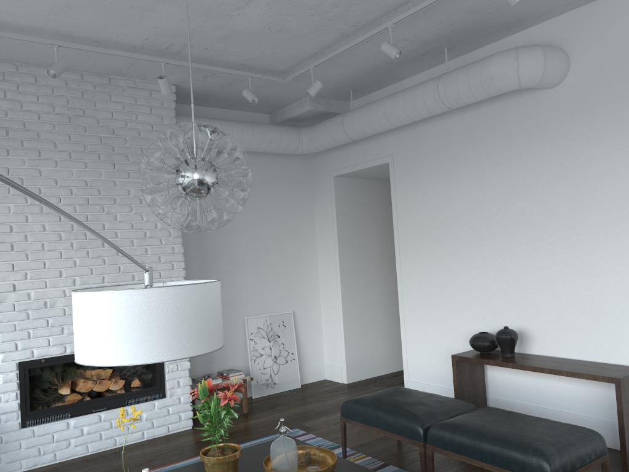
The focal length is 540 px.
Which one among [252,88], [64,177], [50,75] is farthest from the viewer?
[252,88]

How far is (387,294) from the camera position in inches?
270

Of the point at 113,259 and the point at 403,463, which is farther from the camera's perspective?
the point at 113,259

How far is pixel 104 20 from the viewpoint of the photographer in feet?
12.3

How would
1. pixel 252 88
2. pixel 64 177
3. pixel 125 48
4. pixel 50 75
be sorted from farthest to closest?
pixel 252 88 > pixel 64 177 > pixel 125 48 > pixel 50 75

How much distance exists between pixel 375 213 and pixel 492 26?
2956 millimetres

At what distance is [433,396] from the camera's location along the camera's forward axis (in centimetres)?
385

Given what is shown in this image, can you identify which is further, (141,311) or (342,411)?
(342,411)

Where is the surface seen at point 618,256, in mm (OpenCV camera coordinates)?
(2150, 146, 3857)

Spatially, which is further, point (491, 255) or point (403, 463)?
point (491, 255)

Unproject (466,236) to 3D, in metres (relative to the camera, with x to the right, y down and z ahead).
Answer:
(1.37, 0.00, 4.91)

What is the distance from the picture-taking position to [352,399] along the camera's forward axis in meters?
4.00

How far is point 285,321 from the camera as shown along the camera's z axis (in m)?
6.36

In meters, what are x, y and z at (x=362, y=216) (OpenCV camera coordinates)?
(0.58, -0.24, 6.68)

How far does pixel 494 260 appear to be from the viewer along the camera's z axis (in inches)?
184

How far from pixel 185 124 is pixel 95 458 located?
124 inches

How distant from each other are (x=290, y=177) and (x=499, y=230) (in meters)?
2.77

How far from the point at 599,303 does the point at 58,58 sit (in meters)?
4.56

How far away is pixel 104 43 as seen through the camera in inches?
162

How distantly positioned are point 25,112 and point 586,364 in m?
4.71

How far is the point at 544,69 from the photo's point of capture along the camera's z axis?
4.00 m

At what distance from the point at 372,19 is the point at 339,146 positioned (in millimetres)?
2396

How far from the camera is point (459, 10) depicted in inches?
156
